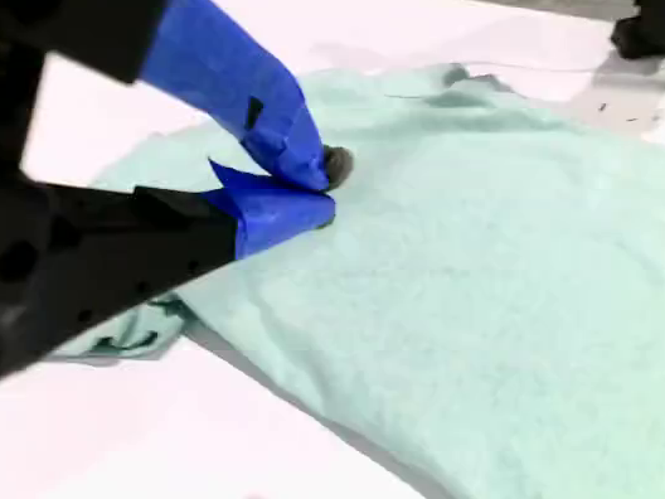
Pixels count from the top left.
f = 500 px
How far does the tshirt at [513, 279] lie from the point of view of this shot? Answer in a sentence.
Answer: I'd say 16.6 cm.
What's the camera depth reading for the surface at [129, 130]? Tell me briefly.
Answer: Maybe 27.1 cm.
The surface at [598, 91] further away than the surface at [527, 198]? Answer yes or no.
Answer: Yes
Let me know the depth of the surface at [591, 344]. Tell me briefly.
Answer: Looks like 14.7 cm.
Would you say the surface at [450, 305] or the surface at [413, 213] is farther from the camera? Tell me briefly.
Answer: The surface at [413, 213], by depth.
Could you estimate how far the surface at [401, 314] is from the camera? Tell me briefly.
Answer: Approximately 16.4 cm.
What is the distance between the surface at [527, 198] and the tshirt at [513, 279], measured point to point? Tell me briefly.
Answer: Somewhere around 3.8 cm.
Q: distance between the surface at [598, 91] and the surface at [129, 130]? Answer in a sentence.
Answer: My estimate is 24.4 cm.
